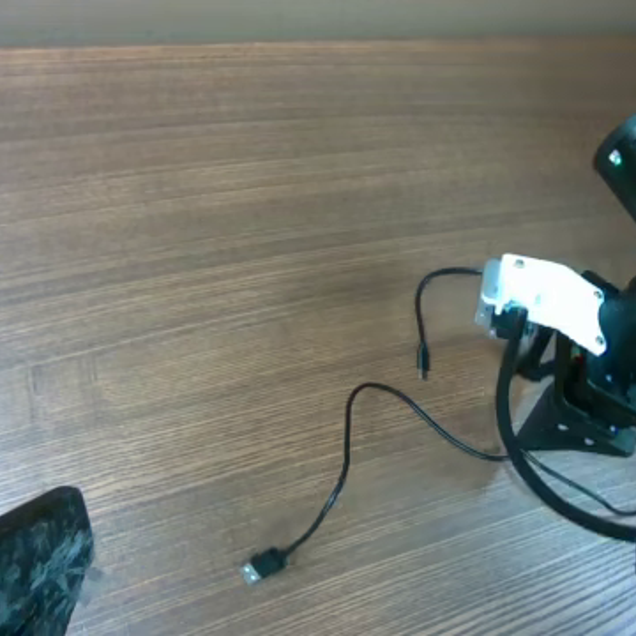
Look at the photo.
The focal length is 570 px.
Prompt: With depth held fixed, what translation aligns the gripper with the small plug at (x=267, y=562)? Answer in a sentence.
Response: The end effector points straight at the small plug at (x=267, y=562) after shifting 0.064 m left and 0.216 m down.

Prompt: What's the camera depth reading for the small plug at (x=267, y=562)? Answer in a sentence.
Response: The distance between the camera and the small plug at (x=267, y=562) comes out to 0.350 m.

